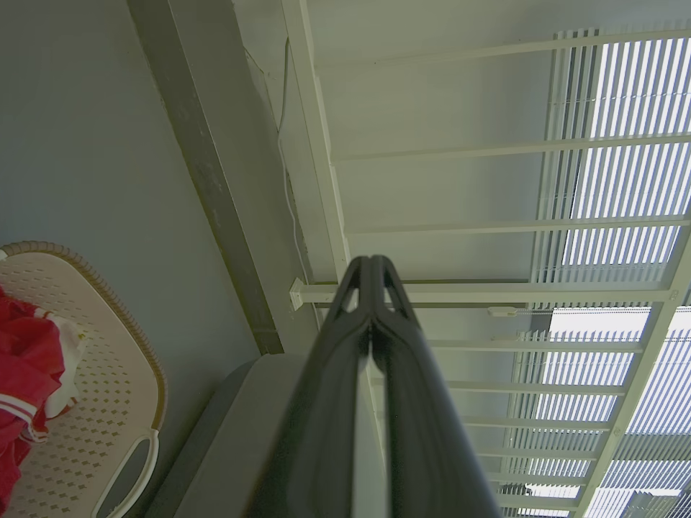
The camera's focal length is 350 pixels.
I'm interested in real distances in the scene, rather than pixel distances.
spatial distance point (266,98) to point (581,280): 938 mm
Euclidean distance point (352,32) to point (510,165): 487 mm
depth to point (476,126): 827 mm
point (394,129) or point (497,465) farther away: point (497,465)
point (581,280) range from camera: 887 mm
